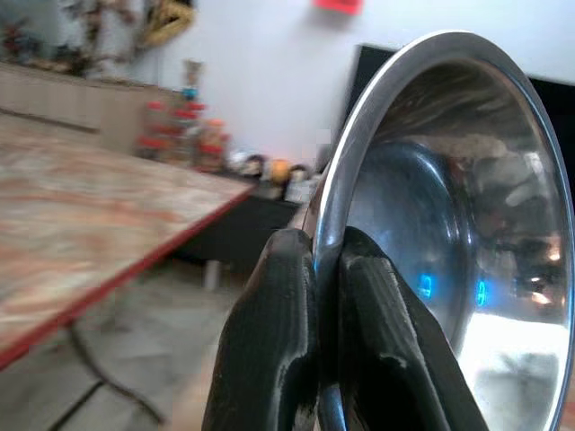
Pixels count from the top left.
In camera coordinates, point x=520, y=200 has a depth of 18.0 centimetres.
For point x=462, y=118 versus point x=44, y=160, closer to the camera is point x=462, y=118.
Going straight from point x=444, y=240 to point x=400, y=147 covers 5.8 centimetres.
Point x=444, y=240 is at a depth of 18.3 centimetres.
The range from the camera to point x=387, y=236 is 15.6 centimetres.
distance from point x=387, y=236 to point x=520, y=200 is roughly 7.8 centimetres
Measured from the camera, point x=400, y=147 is 15.5 centimetres away.
